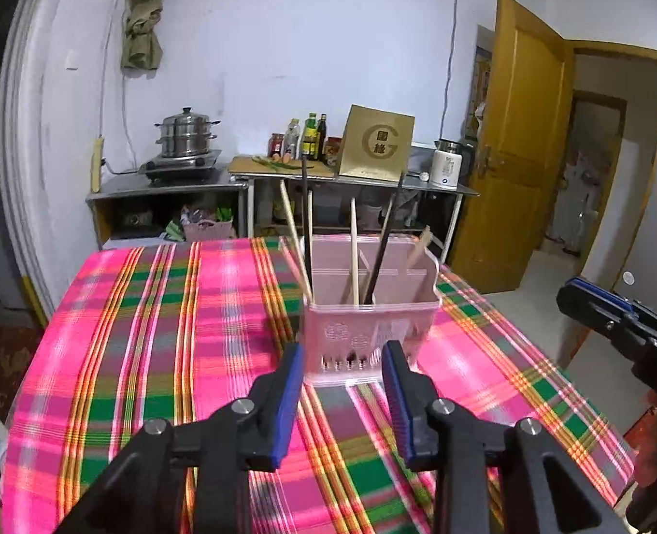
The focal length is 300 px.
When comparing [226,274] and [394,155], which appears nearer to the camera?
[226,274]

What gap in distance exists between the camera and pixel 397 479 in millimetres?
222

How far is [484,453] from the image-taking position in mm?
53

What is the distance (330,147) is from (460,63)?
103.6 cm

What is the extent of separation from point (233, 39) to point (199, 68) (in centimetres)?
23.3

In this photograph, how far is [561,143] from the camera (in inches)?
56.88

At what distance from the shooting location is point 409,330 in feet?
1.004

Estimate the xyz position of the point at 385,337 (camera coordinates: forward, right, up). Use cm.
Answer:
(30.4, 6.0, -7.4)

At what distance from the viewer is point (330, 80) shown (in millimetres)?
1378

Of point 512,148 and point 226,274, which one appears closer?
point 226,274

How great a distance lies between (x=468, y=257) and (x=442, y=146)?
0.714 meters

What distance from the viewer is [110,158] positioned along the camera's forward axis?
1.049m

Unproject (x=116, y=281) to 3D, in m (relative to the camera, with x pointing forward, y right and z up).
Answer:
(0.439, -0.386, -0.024)

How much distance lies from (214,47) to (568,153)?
12.226ft

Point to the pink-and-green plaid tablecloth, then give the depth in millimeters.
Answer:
(152,327), 362 millimeters

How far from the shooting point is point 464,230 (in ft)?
5.055

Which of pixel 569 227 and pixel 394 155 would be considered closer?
pixel 394 155

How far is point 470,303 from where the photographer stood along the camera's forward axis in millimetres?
495
